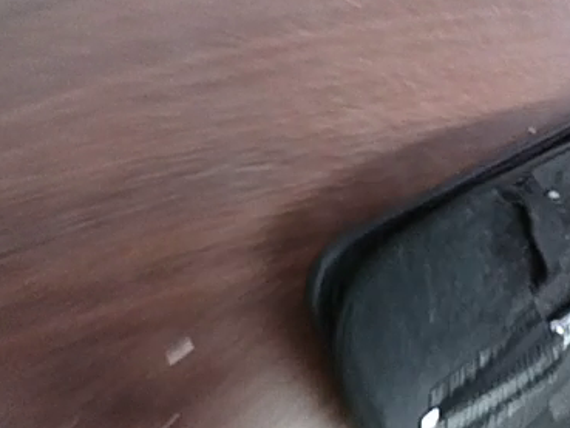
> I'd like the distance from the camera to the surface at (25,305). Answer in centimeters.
About 13.4 cm.
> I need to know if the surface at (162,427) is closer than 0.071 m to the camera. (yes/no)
No.
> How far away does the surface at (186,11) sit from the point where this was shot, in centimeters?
About 16.5 cm.
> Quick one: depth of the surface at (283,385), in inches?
About 5.9 in.
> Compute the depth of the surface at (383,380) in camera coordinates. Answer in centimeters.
About 14.1 cm.
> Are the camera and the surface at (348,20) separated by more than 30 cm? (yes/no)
No.
